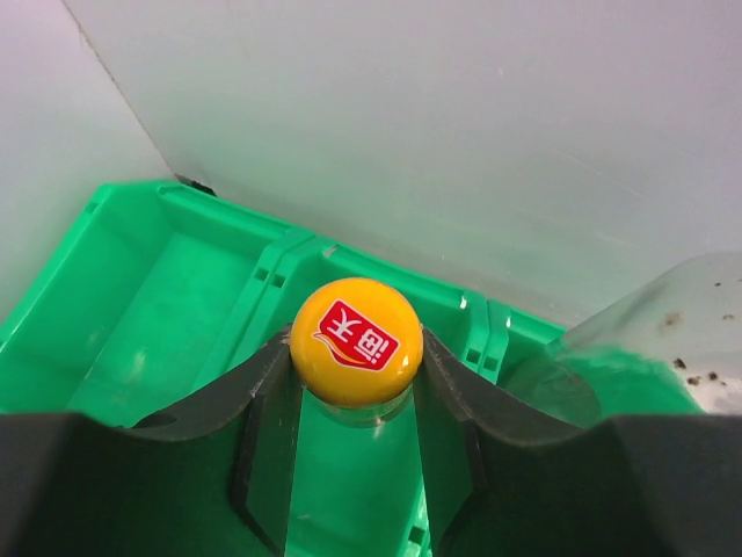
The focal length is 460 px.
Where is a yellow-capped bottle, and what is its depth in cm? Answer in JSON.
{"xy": [356, 331], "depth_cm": 11.1}
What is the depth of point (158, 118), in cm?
29.3
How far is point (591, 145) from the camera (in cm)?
18.7
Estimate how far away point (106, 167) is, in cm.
29.4
